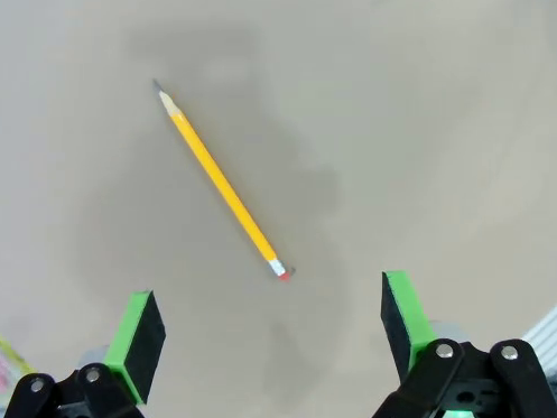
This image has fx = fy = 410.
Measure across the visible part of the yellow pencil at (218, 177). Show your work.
Actual size ≈ 16.5 cm
Opposite edges: (153, 81), (286, 279)
Apparent size = √((286 - 153)² + (279 - 81)²) = 239 px
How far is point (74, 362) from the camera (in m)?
0.296
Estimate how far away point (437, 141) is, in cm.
27.5
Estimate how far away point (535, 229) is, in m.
0.299
